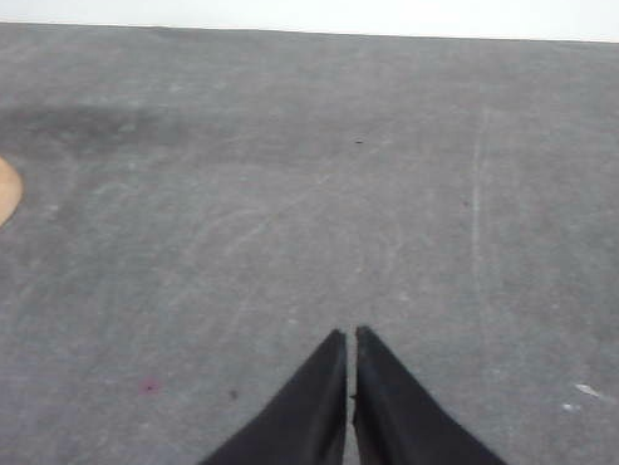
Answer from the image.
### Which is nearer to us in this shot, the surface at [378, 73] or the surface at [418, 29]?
surface at [378, 73]

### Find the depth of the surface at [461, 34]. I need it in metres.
0.672

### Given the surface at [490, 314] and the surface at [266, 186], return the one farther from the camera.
surface at [266, 186]

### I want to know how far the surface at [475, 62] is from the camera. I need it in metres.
0.605

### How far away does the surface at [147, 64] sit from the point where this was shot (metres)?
0.585

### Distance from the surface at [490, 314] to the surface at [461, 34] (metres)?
0.483

